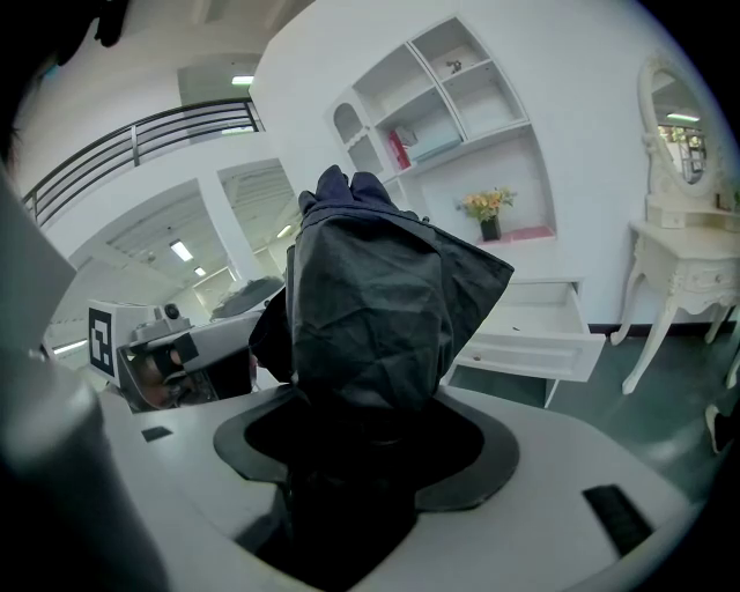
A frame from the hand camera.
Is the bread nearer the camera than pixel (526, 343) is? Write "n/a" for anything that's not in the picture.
n/a
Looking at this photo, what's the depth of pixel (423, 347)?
about 79mm
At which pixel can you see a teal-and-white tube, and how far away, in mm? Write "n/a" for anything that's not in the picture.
n/a
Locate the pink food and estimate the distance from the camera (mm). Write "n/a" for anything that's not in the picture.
n/a
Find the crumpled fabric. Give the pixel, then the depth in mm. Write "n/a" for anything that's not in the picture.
(371, 302), 77mm
